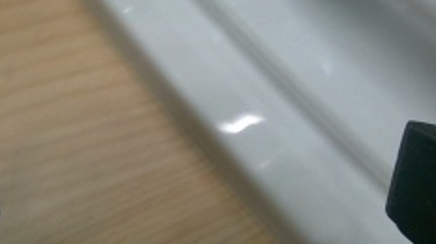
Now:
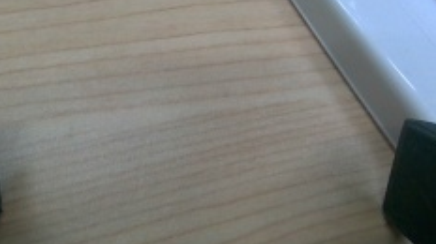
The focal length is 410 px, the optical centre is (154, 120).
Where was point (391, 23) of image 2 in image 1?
[221, 93]
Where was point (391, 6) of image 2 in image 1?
[220, 78]
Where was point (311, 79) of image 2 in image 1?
[167, 148]
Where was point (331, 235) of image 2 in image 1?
out of view
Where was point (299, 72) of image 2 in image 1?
[157, 143]
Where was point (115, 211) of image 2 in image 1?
out of view
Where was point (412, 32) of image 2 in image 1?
[238, 98]
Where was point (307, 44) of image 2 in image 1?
[161, 117]
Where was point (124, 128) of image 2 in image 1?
[11, 223]
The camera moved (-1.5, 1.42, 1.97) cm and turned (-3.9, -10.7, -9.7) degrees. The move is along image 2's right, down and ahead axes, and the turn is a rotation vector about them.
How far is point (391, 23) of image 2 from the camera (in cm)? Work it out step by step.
Match in image 1: (221, 93)
Lens distortion: small
Corrected for the turn = (221, 93) rotated by (3.9, 10.7, 9.7) degrees = (310, 82)
Shift in x = 310 - 391 = -81 px
Pixels from centre = 310 - 154 = 156 px
Depth = (focal length × move right - pixels from centre × move ahead) / shift = (410 × (-1.5) - 156 × 1.97) / (-81) = (-615 - 307.32) / (-81) = -922.32 / (-81) = 11.4 cm
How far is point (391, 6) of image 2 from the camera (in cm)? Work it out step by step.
Match in image 1: (220, 78)
Lens distortion: small
Corrected for the turn = (220, 78) rotated by (3.9, 10.7, 9.7) degrees = (312, 66)
Shift in x = 312 - 391 = -79 px
Pixels from centre = 312 - 154 = 158 px
Depth = (focal length × move right - pixels from centre × move ahead) / shift = (410 × (-1.5) - 158 × 1.97) / (-79) = (-615 - 311.26) / (-79) = -926.26 / (-79) = 11.7 cm
